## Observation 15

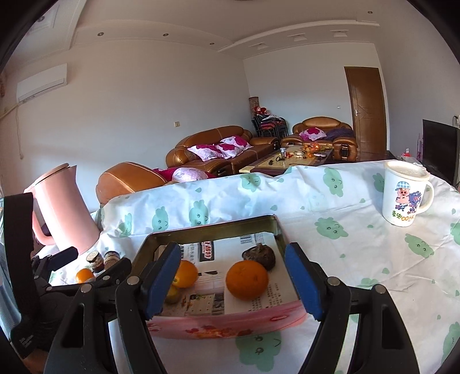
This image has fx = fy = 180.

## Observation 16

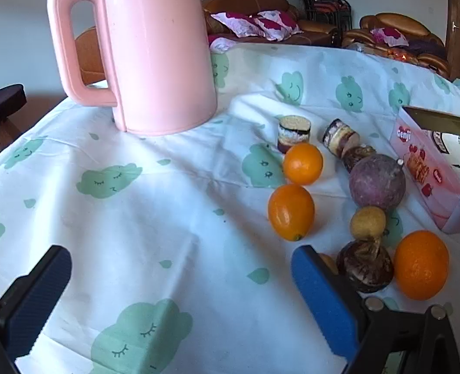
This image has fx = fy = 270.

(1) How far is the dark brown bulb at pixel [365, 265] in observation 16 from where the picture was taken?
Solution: approx. 0.149 m
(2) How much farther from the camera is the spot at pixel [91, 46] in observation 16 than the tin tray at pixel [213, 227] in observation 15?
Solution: 0.906 m
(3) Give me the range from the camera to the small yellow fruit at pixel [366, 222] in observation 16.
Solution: approx. 0.175 m
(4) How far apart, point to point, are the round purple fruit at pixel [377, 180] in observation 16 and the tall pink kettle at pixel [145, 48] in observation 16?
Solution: approx. 0.253 m
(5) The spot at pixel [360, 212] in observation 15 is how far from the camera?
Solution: approx. 0.270 m
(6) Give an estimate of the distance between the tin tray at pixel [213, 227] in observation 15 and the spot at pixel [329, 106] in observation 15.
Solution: approx. 4.419 m
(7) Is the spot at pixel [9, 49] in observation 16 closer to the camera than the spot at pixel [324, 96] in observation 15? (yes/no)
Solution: yes
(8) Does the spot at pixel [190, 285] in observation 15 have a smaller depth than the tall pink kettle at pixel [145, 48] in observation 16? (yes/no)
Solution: yes
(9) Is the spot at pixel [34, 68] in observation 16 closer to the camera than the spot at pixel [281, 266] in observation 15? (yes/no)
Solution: no
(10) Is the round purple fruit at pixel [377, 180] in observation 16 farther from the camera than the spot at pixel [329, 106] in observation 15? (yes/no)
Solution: no
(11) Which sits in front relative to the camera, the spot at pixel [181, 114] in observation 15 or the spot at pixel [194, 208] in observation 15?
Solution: the spot at pixel [194, 208] in observation 15
